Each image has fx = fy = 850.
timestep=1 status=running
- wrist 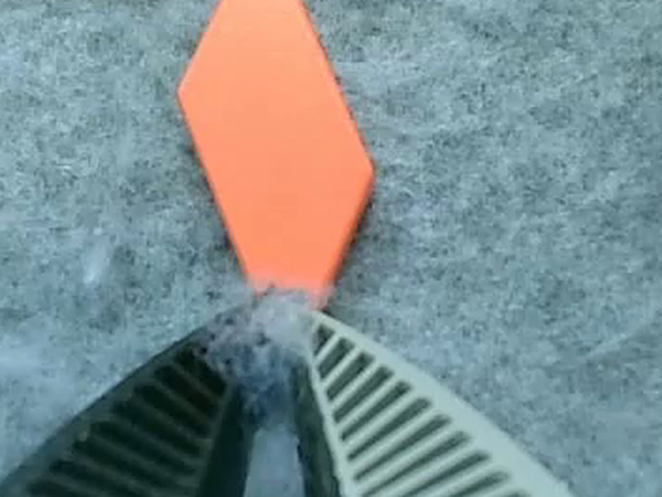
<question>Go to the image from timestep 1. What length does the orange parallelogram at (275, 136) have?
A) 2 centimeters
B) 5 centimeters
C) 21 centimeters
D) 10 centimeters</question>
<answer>B)</answer>
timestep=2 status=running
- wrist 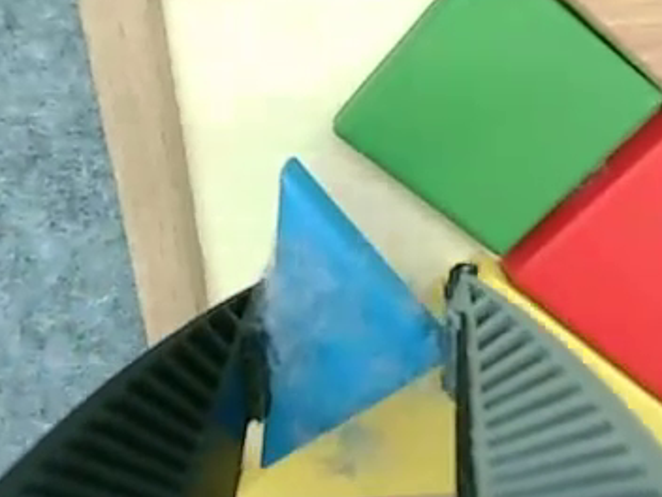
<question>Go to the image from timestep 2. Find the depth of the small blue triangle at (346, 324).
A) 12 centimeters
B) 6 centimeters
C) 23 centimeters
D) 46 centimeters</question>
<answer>A)</answer>
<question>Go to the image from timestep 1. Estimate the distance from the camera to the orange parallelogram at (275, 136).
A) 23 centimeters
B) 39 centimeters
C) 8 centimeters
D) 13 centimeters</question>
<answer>D)</answer>
